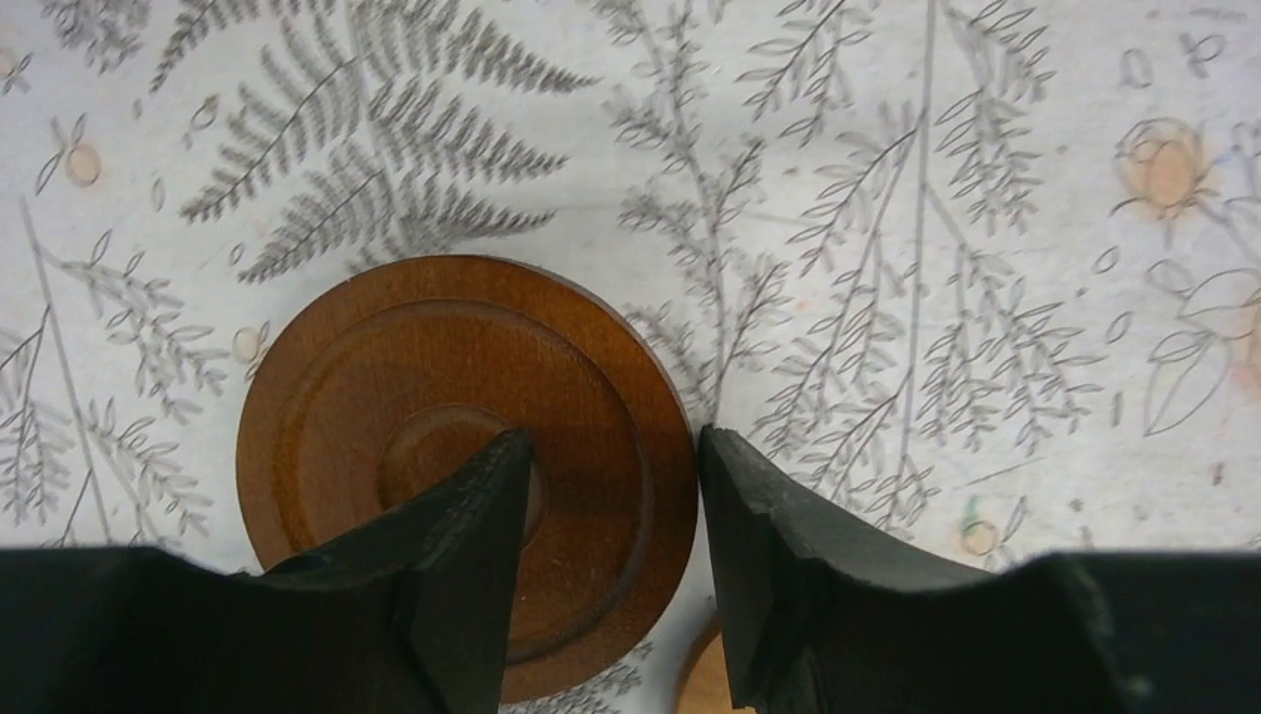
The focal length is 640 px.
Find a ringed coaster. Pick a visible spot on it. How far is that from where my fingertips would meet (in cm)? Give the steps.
Where the fingertips would meet: pixel (624, 444), depth ≈ 14.9 cm
Ringed coaster: pixel (452, 348), depth ≈ 14.4 cm
Ahead = object depth - fingertip depth = 14.4 - 14.9 = -0.5 cm
Right of the fingertips ≈ -3.9 cm
Down from the fingertips ≈ -2.2 cm
Straight-line distance = √(ahead² + right² + down²) = √((-0.5)² + (-3.9)² + (-2.2)²) = 4.5 cm
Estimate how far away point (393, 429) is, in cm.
15.0
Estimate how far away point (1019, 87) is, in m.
0.135
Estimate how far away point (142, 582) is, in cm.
3.3
